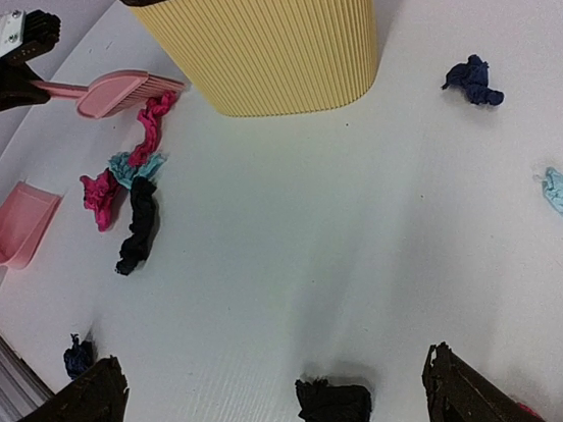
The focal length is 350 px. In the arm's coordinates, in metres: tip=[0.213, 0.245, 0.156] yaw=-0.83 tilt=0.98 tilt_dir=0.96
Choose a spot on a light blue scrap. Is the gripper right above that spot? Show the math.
Light blue scrap: at (556, 188)
Spot straight below the gripper: (343, 374)
Error right in the picture ≈ 0.190 m
Error up in the picture ≈ 0.113 m
Picture right, in the arm's axes = (cos(yaw), sin(yaw)) = (cos(-0.83), sin(-0.83)) = (0.675, -0.738)
Picture up, in the arm's axes = (-sin(yaw), cos(yaw)) = (0.738, 0.675)
Move = error right * picture right + error up * picture up = 0.190 * (0.675, -0.738) + 0.113 * (0.738, 0.675) = (0.212, -0.064) m
Goal = tip + move = (0.213, 0.245) + (0.212, -0.064) = (0.425, 0.181) m
Length of the move = sqrt(0.212^2 + (-0.064)^2) = 0.221 m
Lined up (within 0.02 m)? 0.221 >= 0.02, so no
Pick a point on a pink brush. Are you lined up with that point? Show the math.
Pink brush: at (116, 91)
Spot straight below the gripper: (343, 374)
Error right in the picture ≈ -0.215 m
Error up in the picture ≈ 0.288 m
Picture right, in the arm's axes = (cos(yaw), sin(yaw)) = (cos(-0.83), sin(-0.83)) = (0.675, -0.738)
Picture up, in the arm's axes = (-sin(yaw), cos(yaw)) = (0.738, 0.675)
Move = error right * picture right + error up * picture up = -0.215 * (0.675, -0.738) + 0.288 * (0.738, 0.675) = (0.067, 0.353) m
Goal = tip + move = (0.213, 0.245) + (0.067, 0.353) = (0.280, 0.598) m
Length of the move = sqrt(0.067^2 + 0.353^2) = 0.359 m
Lined up (within 0.02 m)? 0.359 >= 0.02, so no
